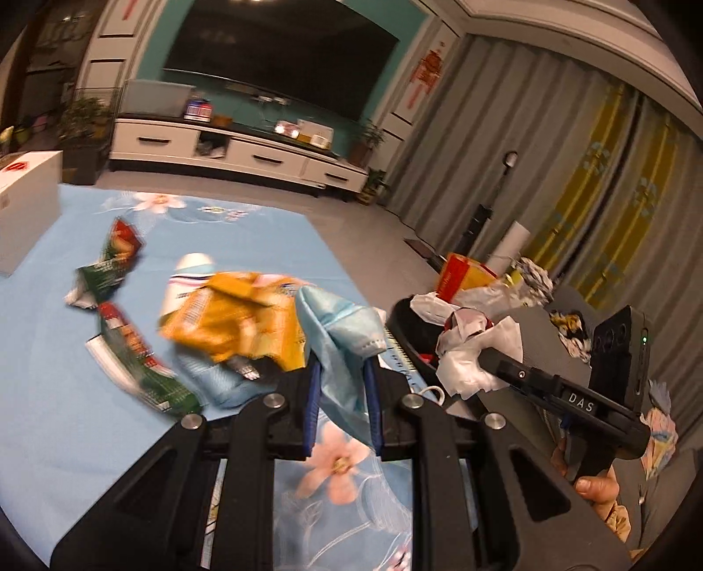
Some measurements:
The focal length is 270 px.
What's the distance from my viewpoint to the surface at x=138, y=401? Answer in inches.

About 6.9 inches from the camera.

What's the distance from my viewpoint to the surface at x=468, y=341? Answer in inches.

About 7.8 inches from the camera.

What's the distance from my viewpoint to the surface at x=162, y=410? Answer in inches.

About 6.9 inches from the camera.

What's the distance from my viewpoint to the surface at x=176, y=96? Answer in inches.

About 45.6 inches from the camera.

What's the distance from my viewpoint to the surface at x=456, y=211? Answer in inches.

About 85.7 inches from the camera.

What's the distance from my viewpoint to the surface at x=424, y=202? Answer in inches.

About 97.0 inches from the camera.

